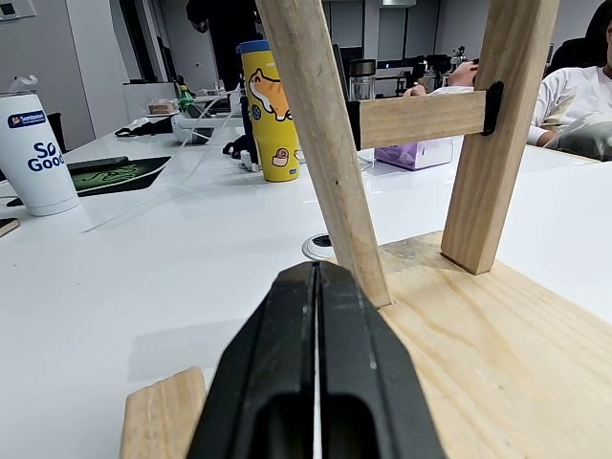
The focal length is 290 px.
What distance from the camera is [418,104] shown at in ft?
0.546

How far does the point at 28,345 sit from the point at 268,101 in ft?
1.382

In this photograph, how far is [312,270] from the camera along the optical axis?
8.9 centimetres

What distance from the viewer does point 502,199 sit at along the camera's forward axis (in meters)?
0.197

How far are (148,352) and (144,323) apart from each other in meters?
0.032

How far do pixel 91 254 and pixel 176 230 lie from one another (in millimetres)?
91

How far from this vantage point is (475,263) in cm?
21.2

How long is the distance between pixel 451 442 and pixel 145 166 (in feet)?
2.570

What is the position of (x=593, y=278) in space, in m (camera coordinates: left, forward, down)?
(-0.230, 0.235, 0.023)

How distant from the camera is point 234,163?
67.7 centimetres

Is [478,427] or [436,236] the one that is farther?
[436,236]

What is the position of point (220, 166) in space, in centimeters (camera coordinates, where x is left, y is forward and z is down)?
(21.0, 65.7, -19.0)

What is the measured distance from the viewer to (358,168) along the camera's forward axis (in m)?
0.150

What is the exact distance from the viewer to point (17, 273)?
298mm

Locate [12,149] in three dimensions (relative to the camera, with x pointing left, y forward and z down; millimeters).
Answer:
(416, 395, -140)

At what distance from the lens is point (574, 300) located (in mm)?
216

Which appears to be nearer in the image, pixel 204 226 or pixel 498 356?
pixel 498 356

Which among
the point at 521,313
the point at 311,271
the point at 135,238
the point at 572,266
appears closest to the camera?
the point at 311,271

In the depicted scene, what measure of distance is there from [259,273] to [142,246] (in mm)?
163

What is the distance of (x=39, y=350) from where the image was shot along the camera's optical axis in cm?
20.6

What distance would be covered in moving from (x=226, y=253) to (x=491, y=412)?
25.7 cm

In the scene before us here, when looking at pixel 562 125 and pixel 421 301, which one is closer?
pixel 421 301

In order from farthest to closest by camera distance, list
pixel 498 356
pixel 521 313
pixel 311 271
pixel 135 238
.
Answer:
pixel 135 238 > pixel 521 313 > pixel 498 356 > pixel 311 271
